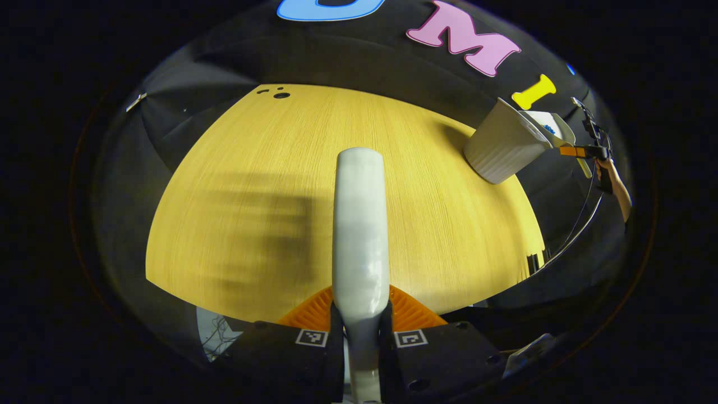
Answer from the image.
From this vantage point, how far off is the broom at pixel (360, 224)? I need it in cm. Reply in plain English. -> I'd say 11 cm.
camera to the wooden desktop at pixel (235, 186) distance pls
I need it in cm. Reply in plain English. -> The camera is 25 cm from the wooden desktop at pixel (235, 186).
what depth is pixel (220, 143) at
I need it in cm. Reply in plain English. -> Roughly 28 cm.
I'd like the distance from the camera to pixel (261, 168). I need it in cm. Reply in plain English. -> Estimated at 27 cm.
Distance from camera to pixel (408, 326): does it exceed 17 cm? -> no
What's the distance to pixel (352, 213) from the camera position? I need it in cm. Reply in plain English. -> The depth is 12 cm.
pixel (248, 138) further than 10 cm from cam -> yes
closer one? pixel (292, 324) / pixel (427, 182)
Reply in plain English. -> Pixel (292, 324) is closer.
